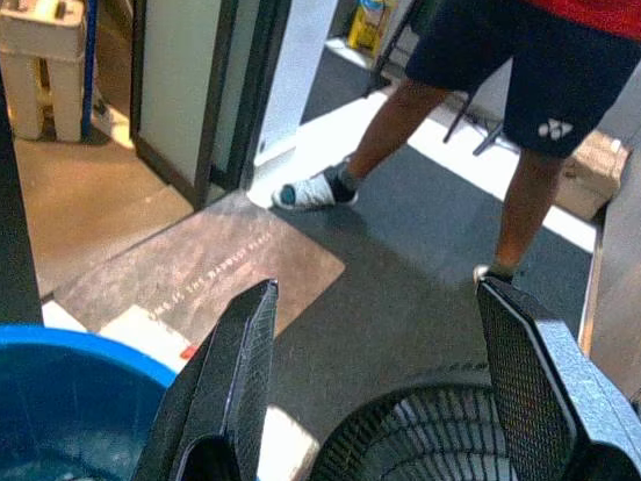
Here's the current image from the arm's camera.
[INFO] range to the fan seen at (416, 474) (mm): 346
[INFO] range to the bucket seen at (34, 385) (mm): 322
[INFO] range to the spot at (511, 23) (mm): 871
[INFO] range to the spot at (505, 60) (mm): 957
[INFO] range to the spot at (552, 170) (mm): 1010
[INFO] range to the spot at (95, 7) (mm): 1128
